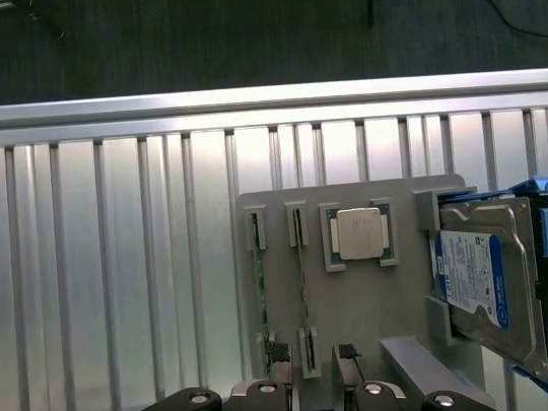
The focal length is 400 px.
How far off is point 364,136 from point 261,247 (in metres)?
0.140

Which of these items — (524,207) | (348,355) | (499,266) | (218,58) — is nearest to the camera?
(348,355)

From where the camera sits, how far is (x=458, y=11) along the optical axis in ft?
4.076

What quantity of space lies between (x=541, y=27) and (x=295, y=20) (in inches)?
31.42

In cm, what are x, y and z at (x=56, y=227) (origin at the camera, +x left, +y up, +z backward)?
(19.5, -2.0, -36.6)

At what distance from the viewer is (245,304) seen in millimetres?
360

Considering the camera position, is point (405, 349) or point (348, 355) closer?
point (348, 355)

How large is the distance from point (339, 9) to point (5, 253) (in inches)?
46.39

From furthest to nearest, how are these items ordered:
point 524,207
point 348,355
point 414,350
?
point 414,350 > point 524,207 > point 348,355

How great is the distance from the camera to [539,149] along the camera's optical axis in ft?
1.189

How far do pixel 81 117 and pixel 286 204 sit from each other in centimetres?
20.5

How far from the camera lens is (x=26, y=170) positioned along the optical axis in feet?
1.206

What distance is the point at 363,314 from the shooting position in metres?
0.350

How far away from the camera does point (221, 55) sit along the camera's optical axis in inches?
48.20

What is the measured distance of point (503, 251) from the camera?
0.231m

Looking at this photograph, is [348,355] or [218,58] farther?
[218,58]

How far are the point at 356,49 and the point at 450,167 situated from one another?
3.219 feet

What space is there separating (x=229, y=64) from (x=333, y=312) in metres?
1.034

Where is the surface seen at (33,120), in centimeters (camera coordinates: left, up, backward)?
(21.6, 7.7, -36.9)

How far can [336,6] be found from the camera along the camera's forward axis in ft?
4.061

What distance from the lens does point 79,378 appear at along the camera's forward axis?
14.18 inches

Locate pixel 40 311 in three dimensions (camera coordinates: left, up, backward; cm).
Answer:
(20.9, -9.4, -36.3)

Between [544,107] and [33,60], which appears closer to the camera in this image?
[544,107]
